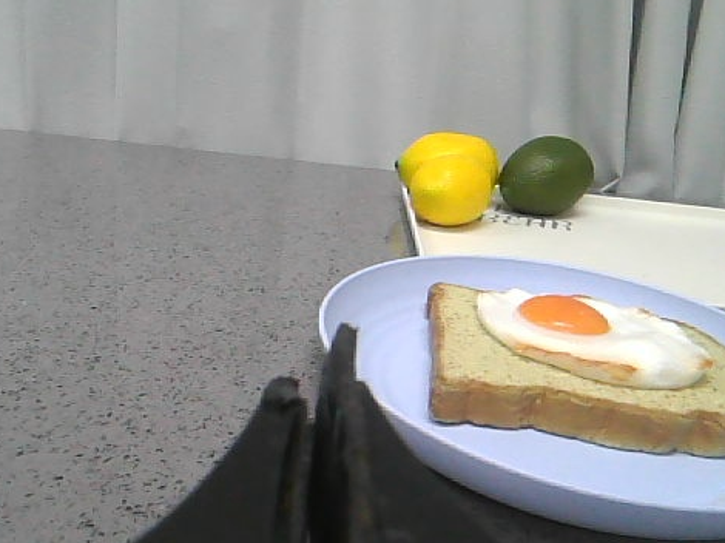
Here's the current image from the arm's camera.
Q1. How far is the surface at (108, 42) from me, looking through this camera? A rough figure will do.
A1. 732 mm

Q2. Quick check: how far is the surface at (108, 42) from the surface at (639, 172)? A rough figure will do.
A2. 554 mm

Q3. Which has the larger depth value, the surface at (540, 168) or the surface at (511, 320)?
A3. The surface at (540, 168)

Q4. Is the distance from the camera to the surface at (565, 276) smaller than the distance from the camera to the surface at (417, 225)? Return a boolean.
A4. True

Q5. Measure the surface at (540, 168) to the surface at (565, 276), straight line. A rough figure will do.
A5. 219 mm

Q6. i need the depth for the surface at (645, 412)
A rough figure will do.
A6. 303 mm

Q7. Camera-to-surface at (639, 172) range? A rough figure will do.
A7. 804 mm

